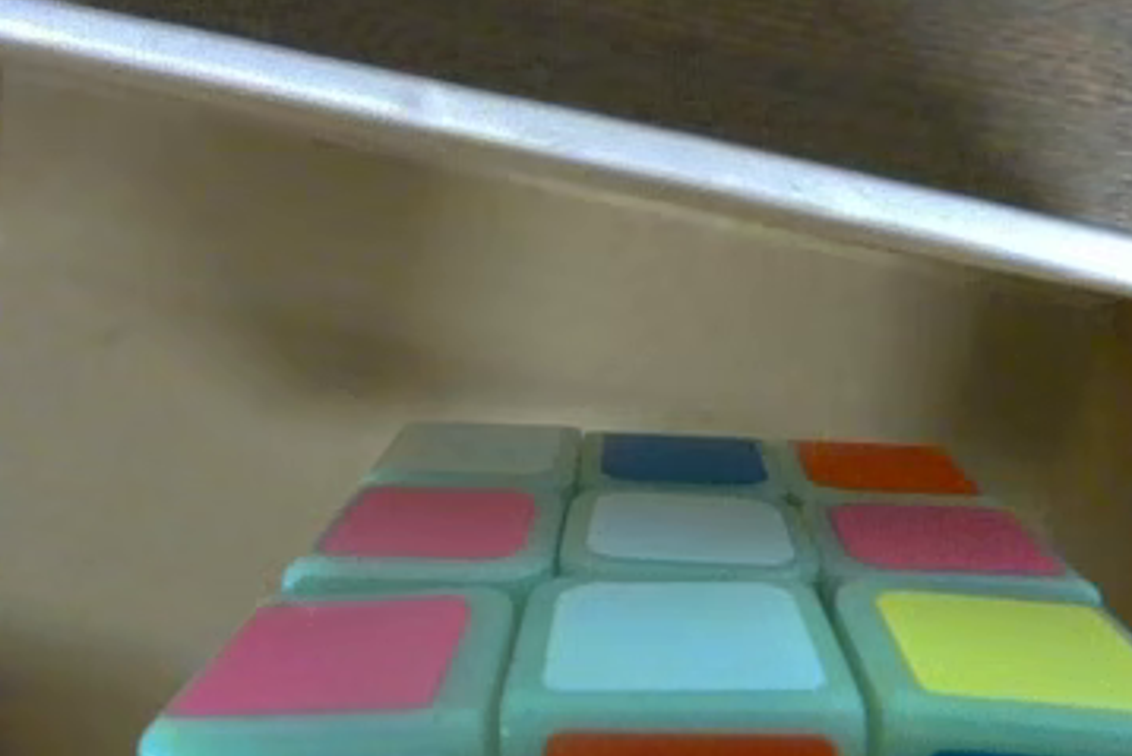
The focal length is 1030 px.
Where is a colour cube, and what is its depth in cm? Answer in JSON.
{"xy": [643, 532], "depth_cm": 8.3}
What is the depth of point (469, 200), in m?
0.17
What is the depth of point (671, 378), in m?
0.17
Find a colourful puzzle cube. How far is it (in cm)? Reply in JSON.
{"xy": [1057, 754], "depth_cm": 5.9}
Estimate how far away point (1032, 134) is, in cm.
15.7
